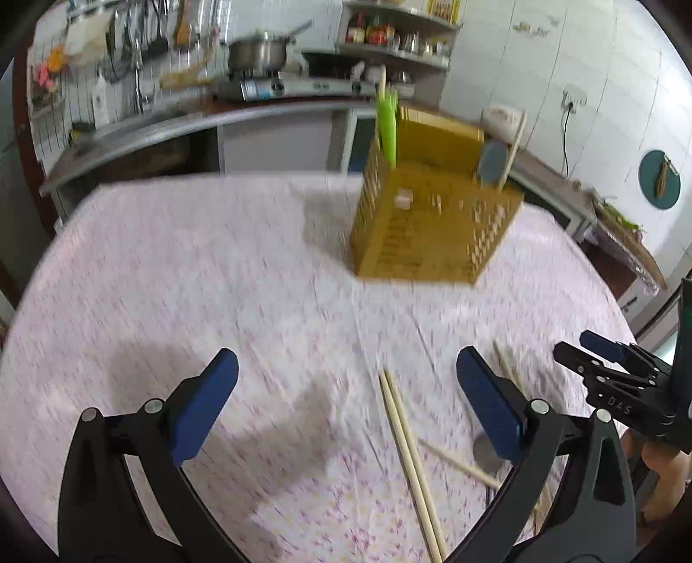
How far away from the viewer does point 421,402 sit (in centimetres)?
19.7

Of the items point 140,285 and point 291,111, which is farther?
point 291,111

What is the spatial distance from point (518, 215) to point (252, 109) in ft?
2.74

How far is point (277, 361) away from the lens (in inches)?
7.93

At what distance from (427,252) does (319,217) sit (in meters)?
0.15

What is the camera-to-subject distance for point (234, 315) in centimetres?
22.1

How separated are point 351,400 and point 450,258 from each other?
175mm

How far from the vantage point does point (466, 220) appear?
0.23 meters

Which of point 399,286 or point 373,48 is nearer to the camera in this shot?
point 399,286

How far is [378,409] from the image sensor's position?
0.19m

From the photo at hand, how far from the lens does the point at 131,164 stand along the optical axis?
1.891 ft

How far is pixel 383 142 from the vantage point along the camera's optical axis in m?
0.23

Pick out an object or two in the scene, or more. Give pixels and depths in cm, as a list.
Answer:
- yellow slotted utensil holder [428,225]: 23.6 cm
- green utensil [387,126]: 22.1 cm

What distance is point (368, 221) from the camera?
246 millimetres

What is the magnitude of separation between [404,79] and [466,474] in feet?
6.48

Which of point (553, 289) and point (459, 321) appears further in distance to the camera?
point (553, 289)

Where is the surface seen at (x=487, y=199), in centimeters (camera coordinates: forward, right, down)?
(21.7, 13.2, -7.2)

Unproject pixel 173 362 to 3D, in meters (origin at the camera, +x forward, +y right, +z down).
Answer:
(0.177, -0.141, 0.070)
